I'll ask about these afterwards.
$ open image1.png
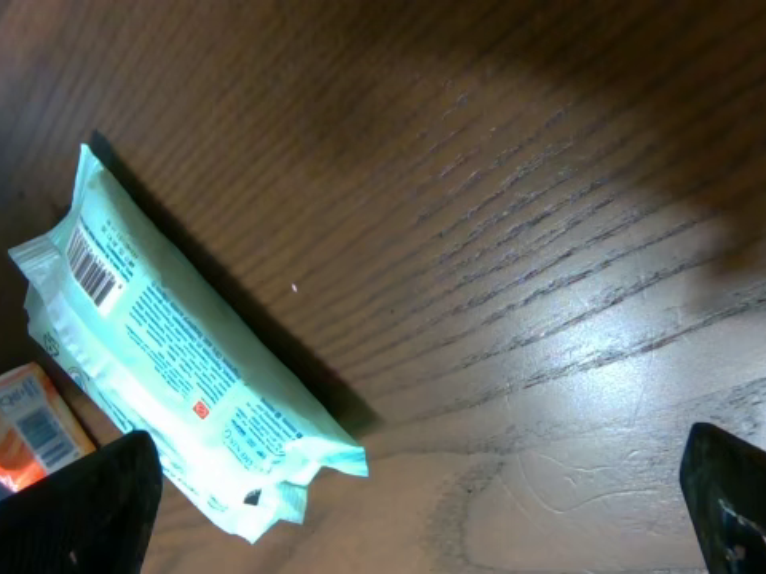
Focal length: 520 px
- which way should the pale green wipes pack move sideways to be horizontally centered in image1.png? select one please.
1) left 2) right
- 2)
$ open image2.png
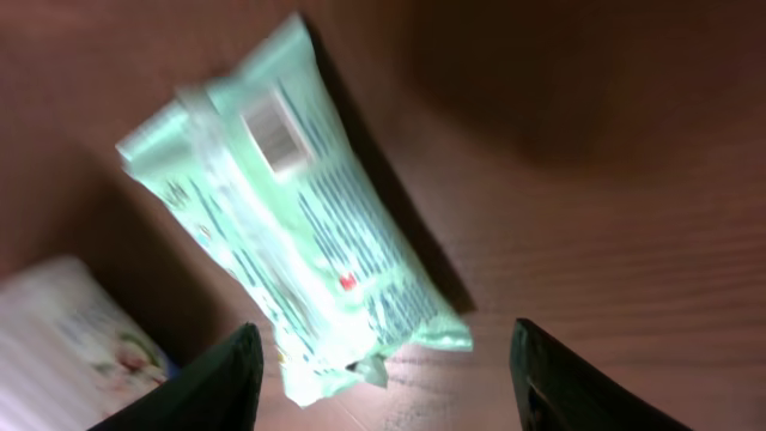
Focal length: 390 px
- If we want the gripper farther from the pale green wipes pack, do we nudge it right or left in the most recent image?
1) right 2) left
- 1)
